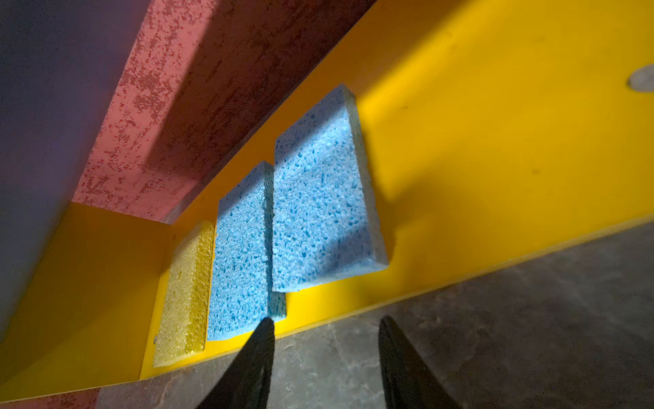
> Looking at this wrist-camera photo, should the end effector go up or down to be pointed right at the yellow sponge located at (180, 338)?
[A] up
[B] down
B
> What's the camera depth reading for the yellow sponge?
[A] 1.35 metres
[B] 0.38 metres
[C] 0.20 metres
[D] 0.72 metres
C
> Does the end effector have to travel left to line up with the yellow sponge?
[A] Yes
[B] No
A
